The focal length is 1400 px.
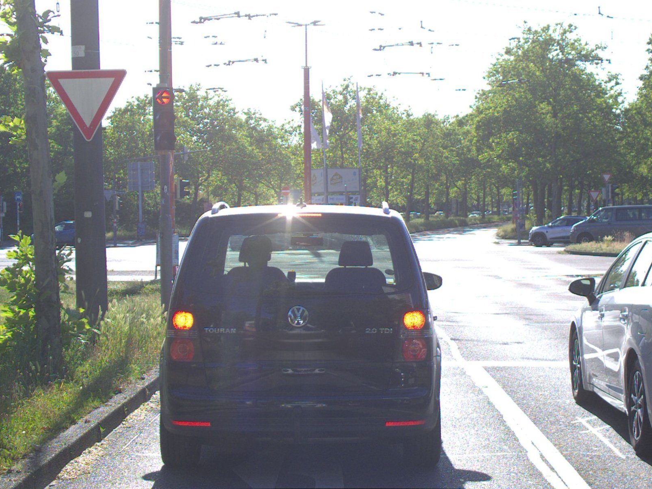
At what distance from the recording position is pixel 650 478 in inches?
331

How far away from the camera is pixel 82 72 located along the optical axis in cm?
1460

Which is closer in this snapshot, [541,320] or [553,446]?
[553,446]

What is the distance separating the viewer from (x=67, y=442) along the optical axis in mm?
8908

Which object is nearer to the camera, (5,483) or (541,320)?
(5,483)

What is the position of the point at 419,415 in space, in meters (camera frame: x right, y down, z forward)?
(0.53, 0.97, 7.97)

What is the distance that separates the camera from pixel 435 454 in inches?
331

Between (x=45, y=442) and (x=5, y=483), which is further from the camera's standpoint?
(x=45, y=442)

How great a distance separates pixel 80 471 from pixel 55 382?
3.45m

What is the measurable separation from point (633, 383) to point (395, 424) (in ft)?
7.45

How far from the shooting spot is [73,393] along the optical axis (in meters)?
11.2

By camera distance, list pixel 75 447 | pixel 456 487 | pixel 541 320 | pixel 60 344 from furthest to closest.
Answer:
1. pixel 541 320
2. pixel 60 344
3. pixel 75 447
4. pixel 456 487

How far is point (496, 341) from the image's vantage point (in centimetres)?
1805

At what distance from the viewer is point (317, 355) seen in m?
8.06

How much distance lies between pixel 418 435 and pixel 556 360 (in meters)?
7.92

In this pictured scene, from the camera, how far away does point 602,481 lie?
8.23 meters

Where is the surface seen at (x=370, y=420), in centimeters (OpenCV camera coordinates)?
(25, 100, 796)

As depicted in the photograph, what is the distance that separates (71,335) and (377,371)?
5.34 meters

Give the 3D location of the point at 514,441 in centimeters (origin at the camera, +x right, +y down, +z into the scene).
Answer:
(132, 137, 977)

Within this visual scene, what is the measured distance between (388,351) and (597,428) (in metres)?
3.00

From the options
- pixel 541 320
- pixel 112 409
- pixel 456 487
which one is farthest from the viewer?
pixel 541 320

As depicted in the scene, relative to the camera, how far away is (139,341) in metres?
13.7

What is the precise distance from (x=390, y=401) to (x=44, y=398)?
367 centimetres
